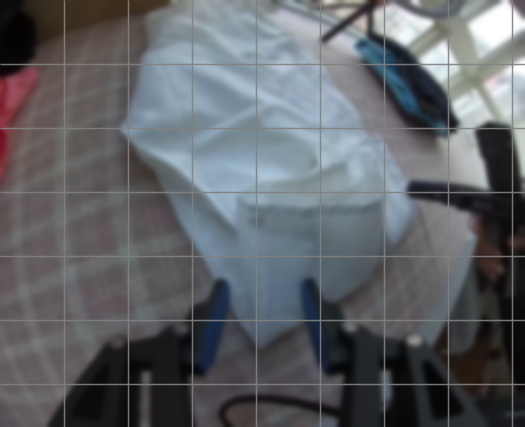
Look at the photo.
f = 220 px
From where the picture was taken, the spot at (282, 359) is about 0.131 m away.
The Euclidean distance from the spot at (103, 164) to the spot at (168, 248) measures 0.078 m.
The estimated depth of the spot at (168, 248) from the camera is 0.127 m.
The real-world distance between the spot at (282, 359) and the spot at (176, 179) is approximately 0.141 m.
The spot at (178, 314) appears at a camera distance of 0.117 m.
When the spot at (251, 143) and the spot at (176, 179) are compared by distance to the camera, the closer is the spot at (176, 179).
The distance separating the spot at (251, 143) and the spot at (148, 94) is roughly 0.083 m.
